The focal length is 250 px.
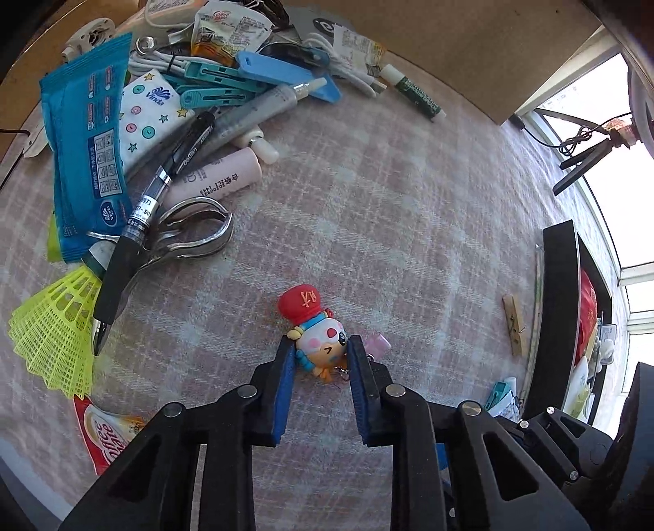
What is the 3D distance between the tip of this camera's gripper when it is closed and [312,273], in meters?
0.037

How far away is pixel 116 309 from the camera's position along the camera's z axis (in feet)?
0.258

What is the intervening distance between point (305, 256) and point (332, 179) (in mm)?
52

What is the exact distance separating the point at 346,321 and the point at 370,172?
0.096 m

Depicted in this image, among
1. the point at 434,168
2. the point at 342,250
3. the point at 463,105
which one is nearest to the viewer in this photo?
the point at 342,250

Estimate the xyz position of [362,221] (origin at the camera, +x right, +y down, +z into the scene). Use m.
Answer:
(0.024, -0.033, 0.146)

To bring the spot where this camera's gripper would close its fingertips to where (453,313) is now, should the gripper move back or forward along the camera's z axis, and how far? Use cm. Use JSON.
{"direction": "forward", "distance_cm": 2.4}

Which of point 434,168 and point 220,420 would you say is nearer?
point 220,420

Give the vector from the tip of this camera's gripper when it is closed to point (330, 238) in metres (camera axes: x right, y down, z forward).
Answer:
(0.004, -0.056, 0.008)

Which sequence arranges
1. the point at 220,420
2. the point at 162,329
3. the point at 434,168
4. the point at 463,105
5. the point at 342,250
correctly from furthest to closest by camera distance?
the point at 463,105 → the point at 434,168 → the point at 342,250 → the point at 162,329 → the point at 220,420

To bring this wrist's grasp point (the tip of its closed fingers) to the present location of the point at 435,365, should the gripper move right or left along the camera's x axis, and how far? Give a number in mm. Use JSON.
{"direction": "right", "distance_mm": 74}

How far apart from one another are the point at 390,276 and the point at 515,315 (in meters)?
0.125

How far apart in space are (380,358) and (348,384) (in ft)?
0.079

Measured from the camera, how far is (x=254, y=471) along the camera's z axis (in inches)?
4.27

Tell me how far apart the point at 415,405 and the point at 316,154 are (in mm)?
144

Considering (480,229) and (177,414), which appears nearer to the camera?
(177,414)

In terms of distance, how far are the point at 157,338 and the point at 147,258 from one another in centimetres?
4.2

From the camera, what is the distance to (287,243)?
0.132 meters

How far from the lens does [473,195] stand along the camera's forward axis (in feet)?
0.585

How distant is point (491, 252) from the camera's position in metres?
0.174

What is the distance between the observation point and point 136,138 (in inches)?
3.62

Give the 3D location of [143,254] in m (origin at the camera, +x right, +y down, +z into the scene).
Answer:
(-0.081, -0.010, 0.092)

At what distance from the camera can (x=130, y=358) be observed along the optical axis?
101mm

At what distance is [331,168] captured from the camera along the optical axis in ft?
0.478

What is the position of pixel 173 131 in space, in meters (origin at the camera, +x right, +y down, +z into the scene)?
(-0.084, -0.082, 0.106)

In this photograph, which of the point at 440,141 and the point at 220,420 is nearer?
the point at 220,420

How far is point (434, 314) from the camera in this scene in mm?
150
